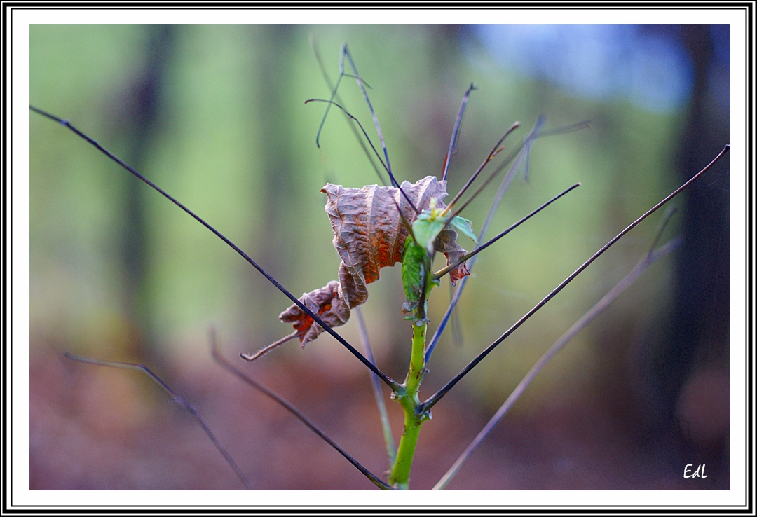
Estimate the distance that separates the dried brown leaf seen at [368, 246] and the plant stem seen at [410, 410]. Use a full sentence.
Measured point to point, the dried brown leaf seen at [368, 246] and the plant stem seen at [410, 410] are 2.0 inches apart.
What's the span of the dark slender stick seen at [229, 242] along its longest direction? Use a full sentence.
The maximum extent of the dark slender stick seen at [229, 242] is roughly 5.0 inches.
